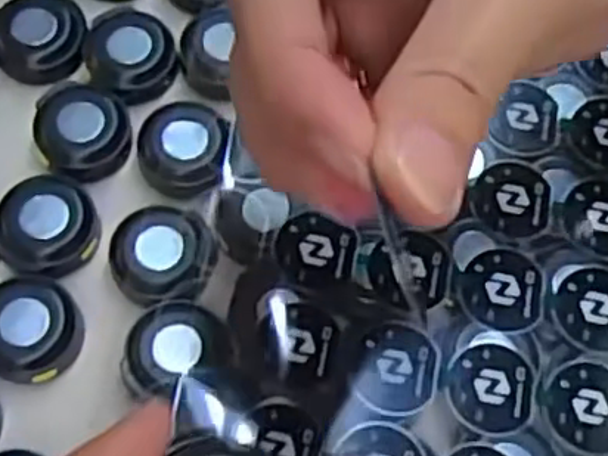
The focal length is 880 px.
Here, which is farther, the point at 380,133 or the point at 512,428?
the point at 512,428

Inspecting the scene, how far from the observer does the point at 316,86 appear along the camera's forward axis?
143 millimetres

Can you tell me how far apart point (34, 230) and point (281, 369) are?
82mm

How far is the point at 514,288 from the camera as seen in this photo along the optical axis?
0.835 ft

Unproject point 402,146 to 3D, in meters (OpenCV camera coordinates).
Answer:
(0.015, -0.012, 0.134)

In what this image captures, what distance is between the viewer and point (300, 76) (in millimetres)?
143

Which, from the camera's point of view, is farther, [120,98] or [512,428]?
[120,98]

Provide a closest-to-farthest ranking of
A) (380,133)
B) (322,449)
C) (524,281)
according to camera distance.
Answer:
(380,133) → (322,449) → (524,281)

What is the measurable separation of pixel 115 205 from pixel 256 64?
0.132 m

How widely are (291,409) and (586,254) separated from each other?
9.9cm

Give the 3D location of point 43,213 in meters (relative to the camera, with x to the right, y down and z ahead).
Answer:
(-0.076, -0.004, 0.254)

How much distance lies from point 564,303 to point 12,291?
0.514 feet

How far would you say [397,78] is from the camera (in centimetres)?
14.6

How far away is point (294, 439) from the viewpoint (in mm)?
233

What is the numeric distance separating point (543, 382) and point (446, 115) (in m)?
0.127

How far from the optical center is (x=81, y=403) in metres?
0.244

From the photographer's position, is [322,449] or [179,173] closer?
[322,449]

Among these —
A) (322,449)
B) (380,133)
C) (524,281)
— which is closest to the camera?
(380,133)

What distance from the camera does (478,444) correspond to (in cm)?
23.7

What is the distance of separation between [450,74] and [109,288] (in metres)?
0.146

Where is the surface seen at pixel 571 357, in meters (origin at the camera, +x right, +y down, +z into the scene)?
(0.075, 0.036, 0.248)

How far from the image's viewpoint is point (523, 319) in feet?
0.825

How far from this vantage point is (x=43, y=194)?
257 millimetres
